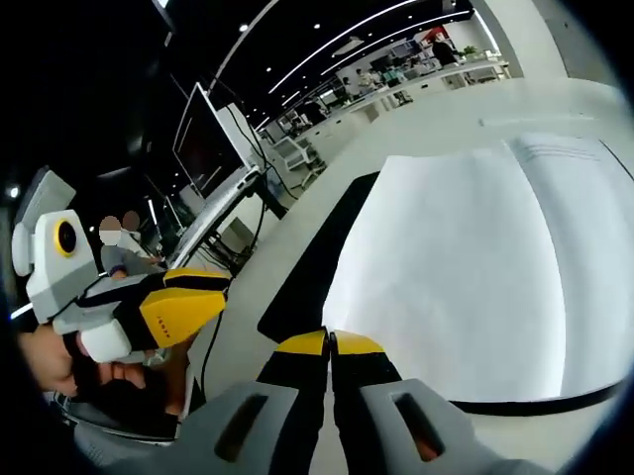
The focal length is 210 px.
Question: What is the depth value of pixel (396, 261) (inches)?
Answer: 7.0 in.

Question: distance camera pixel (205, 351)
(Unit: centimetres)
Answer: 26.7 cm.

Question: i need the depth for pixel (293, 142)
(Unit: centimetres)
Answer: 284.9 cm.

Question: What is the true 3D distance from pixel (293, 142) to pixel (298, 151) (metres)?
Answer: 0.160 m.

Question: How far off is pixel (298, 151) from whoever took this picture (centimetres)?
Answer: 290.6 cm.

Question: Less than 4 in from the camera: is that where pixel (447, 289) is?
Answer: No.

